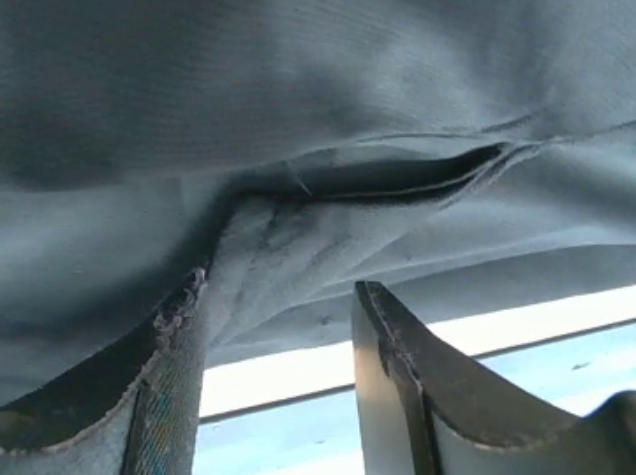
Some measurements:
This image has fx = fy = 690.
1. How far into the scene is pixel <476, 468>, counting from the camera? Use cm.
5.2 cm
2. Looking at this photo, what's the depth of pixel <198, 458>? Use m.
0.356 m
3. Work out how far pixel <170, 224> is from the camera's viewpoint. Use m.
0.167 m
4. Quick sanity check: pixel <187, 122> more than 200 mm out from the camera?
no
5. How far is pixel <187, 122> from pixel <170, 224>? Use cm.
5.3 cm
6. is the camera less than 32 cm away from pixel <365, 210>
yes
